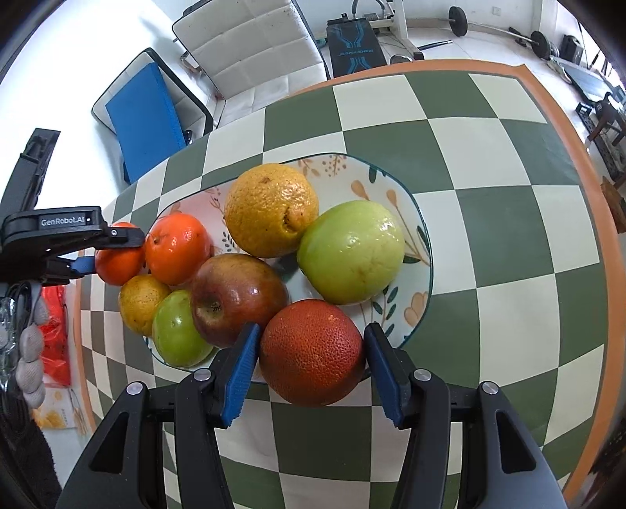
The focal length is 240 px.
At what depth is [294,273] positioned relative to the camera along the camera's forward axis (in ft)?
0.566

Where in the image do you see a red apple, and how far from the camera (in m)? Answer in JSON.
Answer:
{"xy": [235, 300], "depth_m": 0.121}

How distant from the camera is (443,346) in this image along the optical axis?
0.138 metres

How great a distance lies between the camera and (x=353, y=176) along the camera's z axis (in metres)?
0.156

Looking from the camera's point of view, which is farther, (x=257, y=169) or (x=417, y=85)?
(x=417, y=85)

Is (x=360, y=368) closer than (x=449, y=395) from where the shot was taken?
No

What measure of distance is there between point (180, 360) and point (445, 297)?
7.59 inches

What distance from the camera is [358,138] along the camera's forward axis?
185 mm

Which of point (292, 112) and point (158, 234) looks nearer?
point (158, 234)

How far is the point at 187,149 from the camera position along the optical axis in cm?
26.1

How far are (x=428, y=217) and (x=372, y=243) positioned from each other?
0.077 meters

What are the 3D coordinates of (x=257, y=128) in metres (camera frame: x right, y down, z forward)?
(-0.058, -0.148, 0.225)

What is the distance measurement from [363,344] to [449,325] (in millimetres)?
76

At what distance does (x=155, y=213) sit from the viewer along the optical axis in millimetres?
259

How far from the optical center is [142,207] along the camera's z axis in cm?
27.4

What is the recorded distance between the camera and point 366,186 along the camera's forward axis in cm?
15.4

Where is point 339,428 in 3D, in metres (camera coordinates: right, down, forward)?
(0.021, 0.120, 0.148)

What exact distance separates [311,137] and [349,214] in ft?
0.421

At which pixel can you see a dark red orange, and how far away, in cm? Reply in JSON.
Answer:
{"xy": [311, 352], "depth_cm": 9.1}
